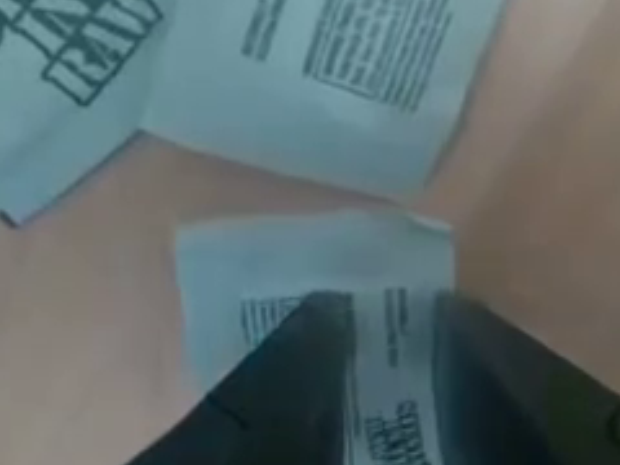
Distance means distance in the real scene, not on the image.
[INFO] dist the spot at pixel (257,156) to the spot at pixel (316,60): 0.013m.
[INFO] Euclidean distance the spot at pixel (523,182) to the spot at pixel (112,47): 0.049m.
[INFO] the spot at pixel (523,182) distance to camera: 0.100m.
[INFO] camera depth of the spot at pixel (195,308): 0.104m.
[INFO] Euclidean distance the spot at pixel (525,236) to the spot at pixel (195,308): 0.041m.
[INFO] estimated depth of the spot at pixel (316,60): 0.094m.
